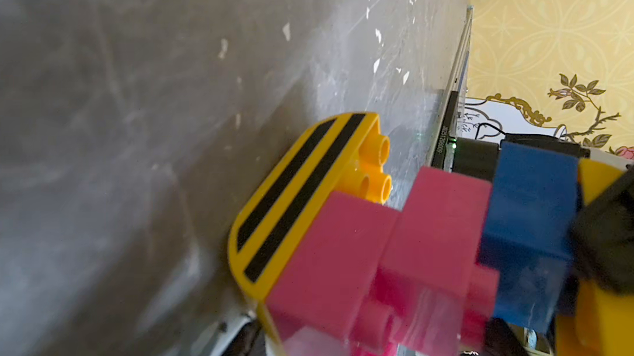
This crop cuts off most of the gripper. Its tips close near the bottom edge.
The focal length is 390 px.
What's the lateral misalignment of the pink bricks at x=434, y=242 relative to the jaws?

right by 1.6 centimetres

